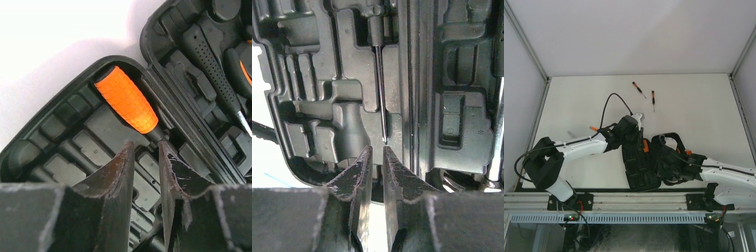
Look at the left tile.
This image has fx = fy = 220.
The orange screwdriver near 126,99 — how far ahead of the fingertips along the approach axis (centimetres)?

4.4

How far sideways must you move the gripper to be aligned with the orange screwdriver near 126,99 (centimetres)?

left: 1.7

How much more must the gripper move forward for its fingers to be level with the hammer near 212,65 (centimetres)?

9.8

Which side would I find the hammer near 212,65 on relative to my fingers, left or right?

right

